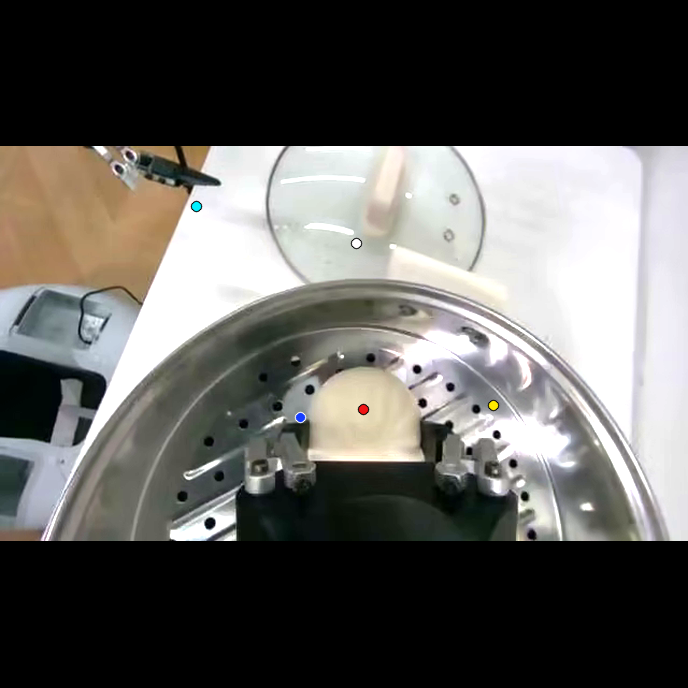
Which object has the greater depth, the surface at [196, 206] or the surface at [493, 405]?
Ranking the surface at [196, 206] and the surface at [493, 405] by depth, the farther comes out as the surface at [196, 206].
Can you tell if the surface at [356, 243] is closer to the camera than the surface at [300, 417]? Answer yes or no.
No.
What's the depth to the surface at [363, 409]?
From the look of it, the surface at [363, 409] is 221 mm from the camera.
